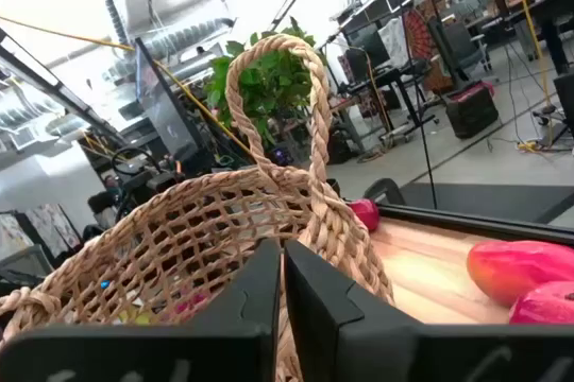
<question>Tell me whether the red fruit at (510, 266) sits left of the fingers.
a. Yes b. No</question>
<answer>b.</answer>
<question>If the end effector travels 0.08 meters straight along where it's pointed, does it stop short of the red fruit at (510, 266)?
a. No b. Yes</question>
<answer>b.</answer>
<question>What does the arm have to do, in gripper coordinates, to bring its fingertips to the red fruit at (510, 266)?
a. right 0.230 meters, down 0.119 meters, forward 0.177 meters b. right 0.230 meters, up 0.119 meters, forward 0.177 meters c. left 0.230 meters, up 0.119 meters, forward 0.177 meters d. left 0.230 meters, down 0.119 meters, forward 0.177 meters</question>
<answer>a.</answer>
